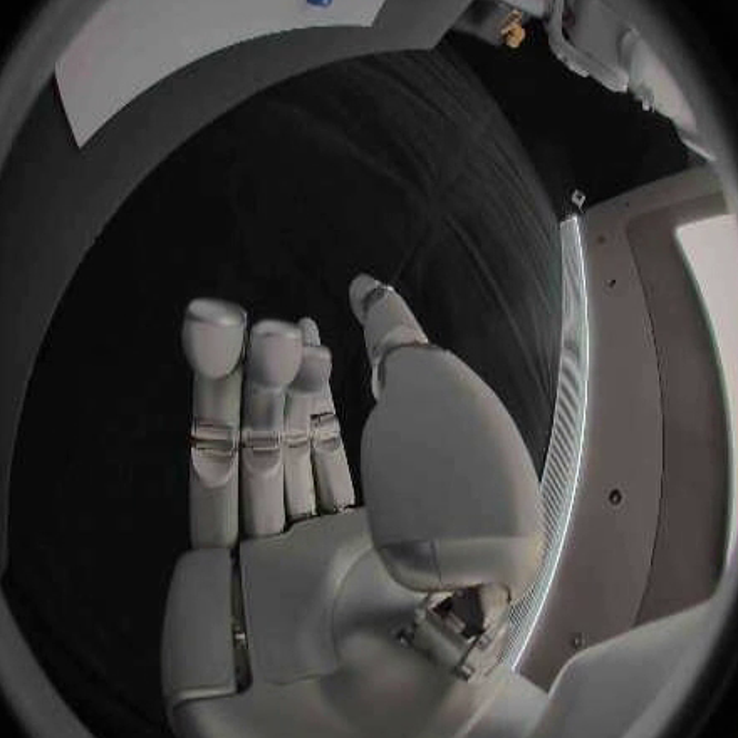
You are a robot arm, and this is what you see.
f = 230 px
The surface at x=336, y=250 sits 64.4 cm from the camera.
